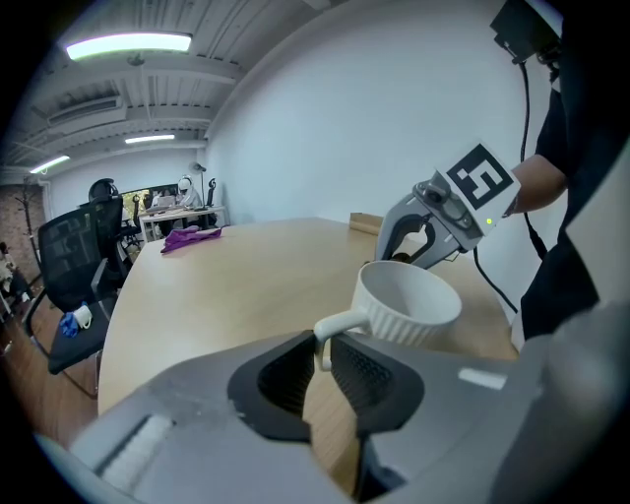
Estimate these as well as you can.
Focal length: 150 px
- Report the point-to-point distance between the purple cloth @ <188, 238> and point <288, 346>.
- I'd say 555 mm.
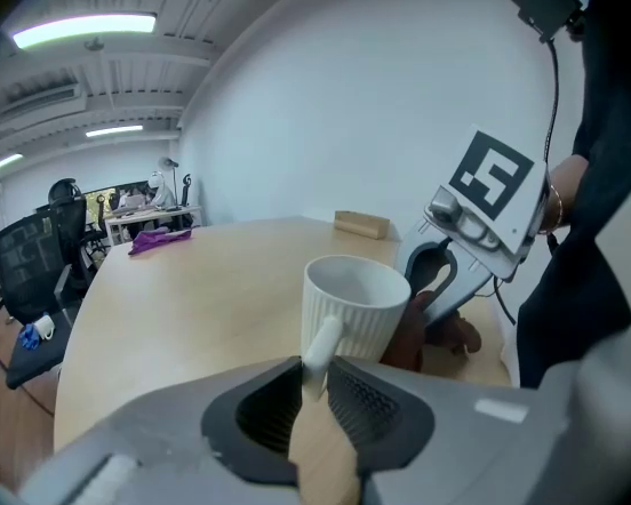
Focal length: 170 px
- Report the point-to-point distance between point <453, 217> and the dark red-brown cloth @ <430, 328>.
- I'd say 111 mm.
